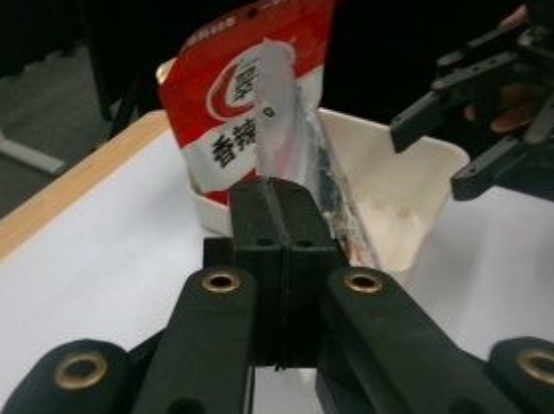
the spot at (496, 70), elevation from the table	0.196 m
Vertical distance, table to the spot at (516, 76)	0.192 m
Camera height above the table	0.314 m
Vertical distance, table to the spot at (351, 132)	0.080 m
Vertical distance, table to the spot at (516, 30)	0.213 m
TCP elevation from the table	0.242 m
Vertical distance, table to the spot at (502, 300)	0.000 m
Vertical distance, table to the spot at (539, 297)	0.000 m
